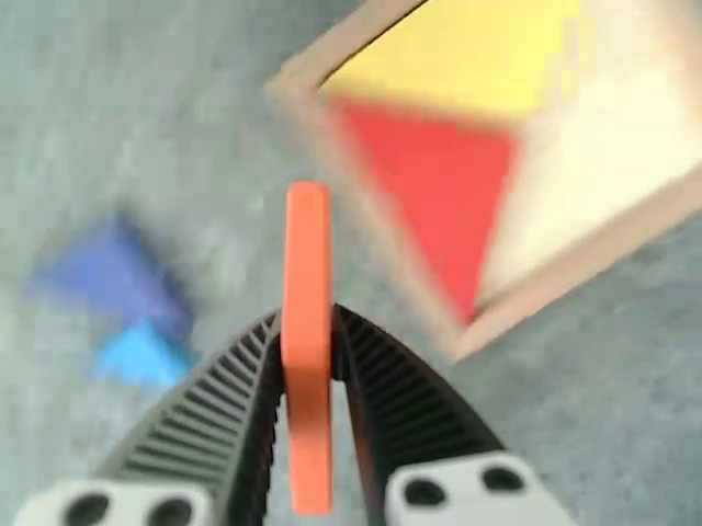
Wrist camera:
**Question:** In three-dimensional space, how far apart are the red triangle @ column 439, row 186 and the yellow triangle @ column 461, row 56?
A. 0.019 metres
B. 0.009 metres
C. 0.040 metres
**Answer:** C

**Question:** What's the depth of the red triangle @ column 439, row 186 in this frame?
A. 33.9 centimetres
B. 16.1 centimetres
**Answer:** B

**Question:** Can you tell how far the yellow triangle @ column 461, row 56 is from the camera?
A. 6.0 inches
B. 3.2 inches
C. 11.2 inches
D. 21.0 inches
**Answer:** A

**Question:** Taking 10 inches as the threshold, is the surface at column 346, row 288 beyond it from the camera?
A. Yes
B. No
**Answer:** B

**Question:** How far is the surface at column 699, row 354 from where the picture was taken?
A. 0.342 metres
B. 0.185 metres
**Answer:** B

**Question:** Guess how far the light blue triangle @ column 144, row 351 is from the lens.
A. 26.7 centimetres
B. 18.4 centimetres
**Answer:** B

